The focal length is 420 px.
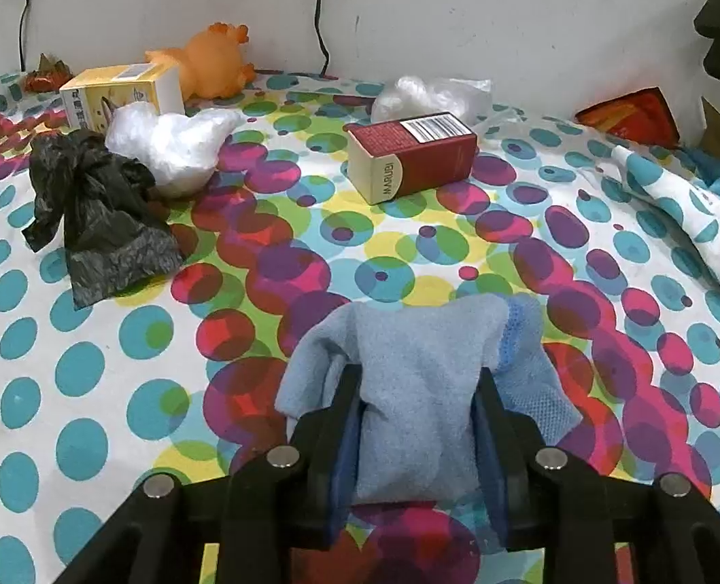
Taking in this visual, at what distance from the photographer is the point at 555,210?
0.670ft

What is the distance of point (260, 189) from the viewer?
20.9 centimetres

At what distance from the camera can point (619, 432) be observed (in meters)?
0.127

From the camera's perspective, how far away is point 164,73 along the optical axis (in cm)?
19.9

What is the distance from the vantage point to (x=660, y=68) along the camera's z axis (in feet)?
0.745

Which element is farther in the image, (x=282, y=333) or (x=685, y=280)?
(x=685, y=280)

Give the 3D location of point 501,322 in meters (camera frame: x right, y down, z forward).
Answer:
(0.043, 0.010, 0.123)

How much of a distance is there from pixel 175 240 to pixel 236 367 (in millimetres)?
65

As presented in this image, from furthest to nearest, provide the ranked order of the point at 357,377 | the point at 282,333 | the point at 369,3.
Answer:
the point at 369,3 > the point at 282,333 > the point at 357,377

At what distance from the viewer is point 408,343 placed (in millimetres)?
111

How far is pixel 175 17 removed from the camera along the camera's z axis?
274 millimetres

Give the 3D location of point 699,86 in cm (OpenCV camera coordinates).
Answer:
(27.2, -16.6, 22.4)

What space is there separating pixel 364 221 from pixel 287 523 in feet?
0.487

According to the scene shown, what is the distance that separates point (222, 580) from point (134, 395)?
10.4 cm

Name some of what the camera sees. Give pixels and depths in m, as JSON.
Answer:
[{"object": "folded light blue cloth sock", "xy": [422, 380], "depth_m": 0.104}, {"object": "orange rubber toy", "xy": [212, 64], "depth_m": 0.246}, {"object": "dark red box", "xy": [413, 159], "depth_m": 0.192}, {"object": "yellow box", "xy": [115, 94], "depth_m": 0.199}, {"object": "white plastic wad", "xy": [177, 144], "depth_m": 0.178}, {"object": "crumpled black plastic bag", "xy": [94, 218], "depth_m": 0.162}]

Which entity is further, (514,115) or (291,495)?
(514,115)

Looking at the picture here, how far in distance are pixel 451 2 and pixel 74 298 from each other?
293 mm

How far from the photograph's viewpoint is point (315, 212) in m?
0.198
